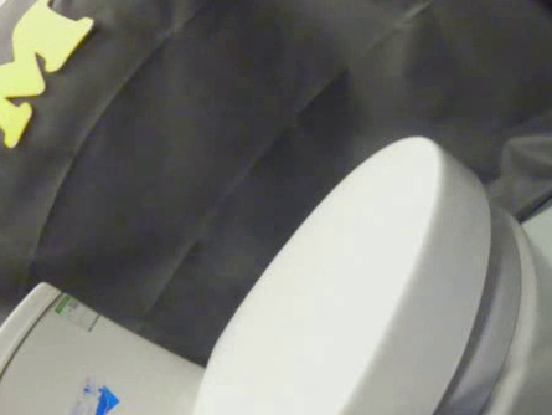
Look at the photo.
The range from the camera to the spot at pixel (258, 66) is 910 millimeters.
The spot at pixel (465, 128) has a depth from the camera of 893 millimeters.
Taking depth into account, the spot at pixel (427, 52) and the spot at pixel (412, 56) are 36 millimeters apart.
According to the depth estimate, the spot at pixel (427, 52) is 837 millimeters from the camera.
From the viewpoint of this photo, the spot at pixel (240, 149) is 974 millimeters away.
